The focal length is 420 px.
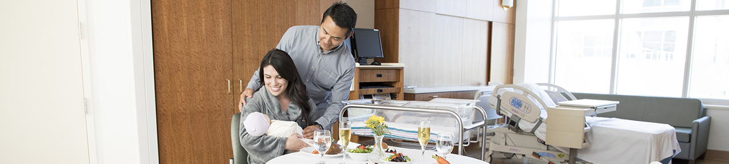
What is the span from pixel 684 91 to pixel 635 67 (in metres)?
0.66

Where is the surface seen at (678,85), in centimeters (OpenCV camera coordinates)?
(419, 5, 559)

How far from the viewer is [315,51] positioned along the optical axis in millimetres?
2182

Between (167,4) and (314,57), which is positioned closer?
(314,57)

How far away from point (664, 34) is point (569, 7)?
1.30 m

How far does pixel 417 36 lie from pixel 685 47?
367 cm

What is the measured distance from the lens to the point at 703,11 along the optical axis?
5297 mm

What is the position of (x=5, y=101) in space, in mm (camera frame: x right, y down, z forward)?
(-2083, 113, 2432)

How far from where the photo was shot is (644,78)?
5.89m

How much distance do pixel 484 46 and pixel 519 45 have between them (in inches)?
27.9

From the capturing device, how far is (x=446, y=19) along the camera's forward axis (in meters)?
5.28

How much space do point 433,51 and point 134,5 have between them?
347 cm

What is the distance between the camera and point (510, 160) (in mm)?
4688

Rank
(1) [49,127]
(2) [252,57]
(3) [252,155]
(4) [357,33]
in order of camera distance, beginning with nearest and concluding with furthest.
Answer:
(3) [252,155] < (1) [49,127] < (2) [252,57] < (4) [357,33]

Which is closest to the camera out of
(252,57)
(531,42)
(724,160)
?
(252,57)

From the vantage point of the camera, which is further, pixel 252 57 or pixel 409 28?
pixel 409 28

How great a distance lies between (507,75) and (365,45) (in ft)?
10.7

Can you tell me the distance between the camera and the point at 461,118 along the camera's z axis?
2.14 m

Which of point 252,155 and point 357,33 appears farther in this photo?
point 357,33

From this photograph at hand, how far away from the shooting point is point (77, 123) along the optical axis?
2.50 metres

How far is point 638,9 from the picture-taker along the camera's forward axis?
5824mm

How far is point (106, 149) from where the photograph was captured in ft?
8.55

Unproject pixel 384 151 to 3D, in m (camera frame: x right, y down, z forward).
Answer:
(0.08, 0.29, 1.73)
